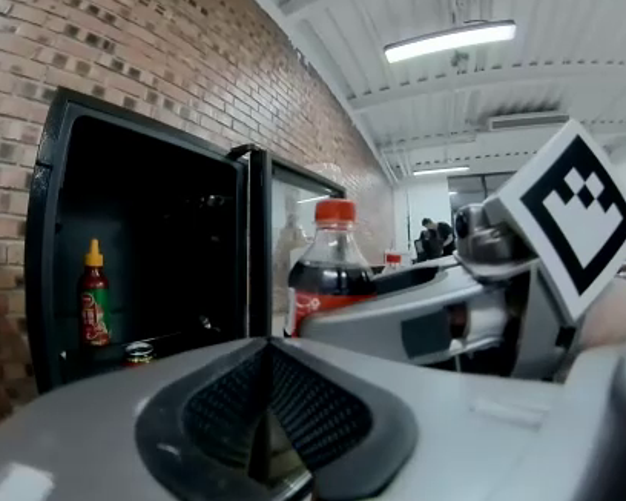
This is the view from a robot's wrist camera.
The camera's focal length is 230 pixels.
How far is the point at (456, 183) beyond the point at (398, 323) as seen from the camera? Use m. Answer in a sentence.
The depth gap between the point at (398, 323) and the farther point at (456, 183) is 4.22 m.

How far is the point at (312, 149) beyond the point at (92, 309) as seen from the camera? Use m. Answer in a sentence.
The depth gap between the point at (92, 309) and the farther point at (312, 149) is 1.37 m.

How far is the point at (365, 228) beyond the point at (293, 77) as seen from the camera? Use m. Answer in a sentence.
The depth gap between the point at (293, 77) and the farther point at (365, 228) is 1.56 m.

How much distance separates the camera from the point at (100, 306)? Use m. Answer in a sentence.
In camera coordinates, the point at (100, 306) has a depth of 0.28 m.

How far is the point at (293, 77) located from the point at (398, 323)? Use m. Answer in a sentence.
The straight-line distance between the point at (293, 77) and the point at (398, 323) is 1.81 m.

